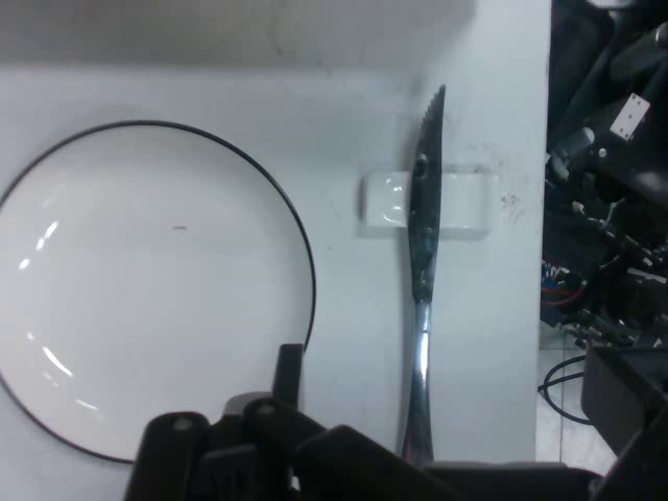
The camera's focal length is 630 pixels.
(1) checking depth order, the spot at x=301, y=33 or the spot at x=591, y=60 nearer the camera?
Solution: the spot at x=301, y=33
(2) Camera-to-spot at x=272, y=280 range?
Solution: 14 inches
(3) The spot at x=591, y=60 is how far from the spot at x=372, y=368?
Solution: 21 inches
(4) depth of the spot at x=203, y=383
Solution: 14 inches
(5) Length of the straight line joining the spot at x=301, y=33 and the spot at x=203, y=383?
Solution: 8 inches
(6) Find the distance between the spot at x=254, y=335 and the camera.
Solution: 14 inches
